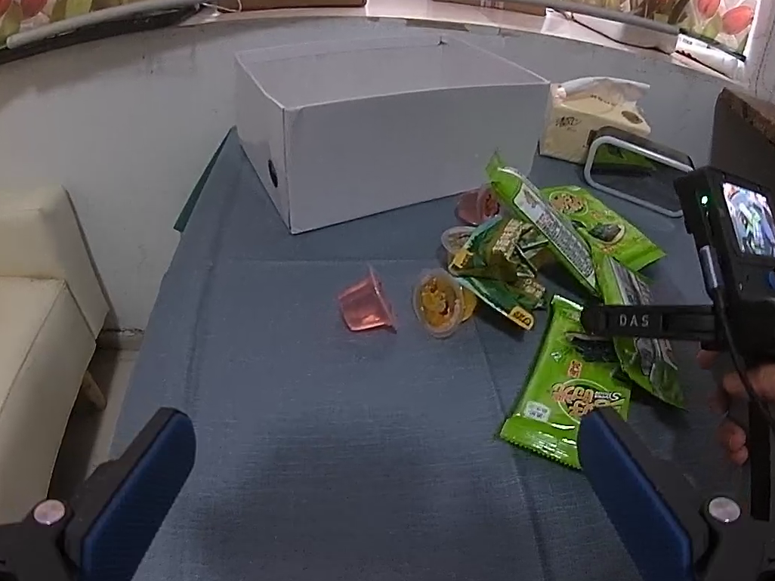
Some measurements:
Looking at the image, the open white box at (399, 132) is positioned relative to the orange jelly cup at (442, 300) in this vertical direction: up.
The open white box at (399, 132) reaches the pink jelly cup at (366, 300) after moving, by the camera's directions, 24 mm to the left, 142 mm down and 62 mm back.
